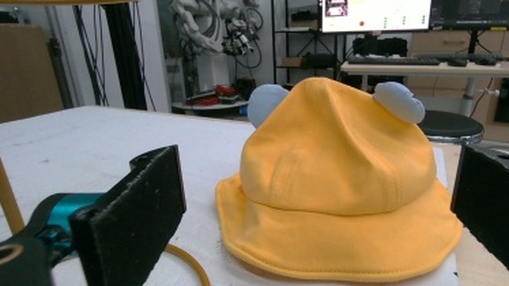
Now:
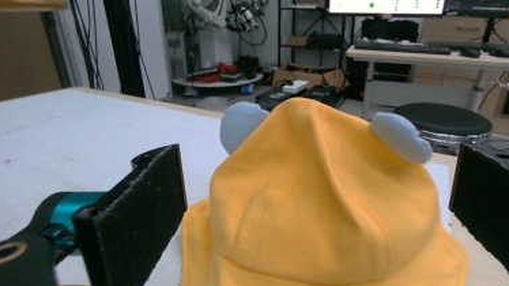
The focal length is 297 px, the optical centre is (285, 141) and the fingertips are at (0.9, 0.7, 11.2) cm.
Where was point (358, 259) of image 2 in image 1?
[372, 191]
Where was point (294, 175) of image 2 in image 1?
[313, 138]
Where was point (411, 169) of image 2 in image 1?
[409, 130]
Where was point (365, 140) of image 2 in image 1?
[370, 109]
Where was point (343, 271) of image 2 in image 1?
[361, 202]
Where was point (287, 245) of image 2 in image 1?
[314, 187]
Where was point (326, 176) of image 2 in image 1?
[342, 133]
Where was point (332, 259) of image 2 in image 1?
[351, 193]
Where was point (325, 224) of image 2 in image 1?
[343, 168]
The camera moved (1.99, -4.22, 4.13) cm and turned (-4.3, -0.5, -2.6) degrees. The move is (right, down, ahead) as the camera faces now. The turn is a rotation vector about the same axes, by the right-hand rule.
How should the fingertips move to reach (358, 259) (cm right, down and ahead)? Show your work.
Same point in image 1: (372, 191)
Lens distortion: small
With the camera's turn undone = (372, 191) rotated by (4.3, 0.5, 2.6) degrees = (372, 172)
Disparity in y = 172 − 259 = -87 px
Pixels from centre = 172 − 141 = 31 px
Depth = (focal length × move down − pixels from centre × move ahead) / disparity = (297 × (-4.22) − 31 × 4.13) / (-87) = (-1253.34 − 128.03) / (-87) = -1381.37 / (-87) = 15.9 cm
Right of the camera = (x − centre x) × depth / focal length = (358 − 285) × 15.9 / 297 = 3.9 cm
Down from the camera = (y − centre y) × depth / focal length = (259 − 141) × 15.9 / 297 = 6.3 cm
From the fingertips = (right, down, depth) − fingertips = (3.9, 6.3, 15.9) − (0.9, 0.7, 11.2) = (3.0, 5.6, 4.7) cm
Would the fingertips close on that exact spot? no
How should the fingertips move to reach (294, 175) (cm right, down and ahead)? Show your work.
Same point in image 1: (313, 138)
Lens distortion: small
With the camera's turn undone = (313, 138) rotated by (4.3, 0.5, 2.6) degrees = (316, 117)
Disparity in y = 117 − 175 = -58 px
Pixels from centre = 117 − 141 = -24 px
Depth = (focal length × move down − pixels from centre × move ahead) / disparity = (297 × (-4.22) − (-24) × 4.13) / (-58) = (-1253.34 − (-99.12)) / (-58) = -1154.22 / (-58) = 19.9 cm
Right of the camera = (x − centre x) × depth / focal length = (294 − 285) × 19.9 / 297 = 0.6 cm
Down from the camera = (y − centre y) × depth / focal length = (175 − 141) × 19.9 / 297 = 2.3 cm
From the fingertips = (right, down, depth) − fingertips = (0.6, 2.3, 19.9) − (0.9, 0.7, 11.2) = (-0.3, 1.6, 8.7) cm
Would the fingertips close on that exact spot? no
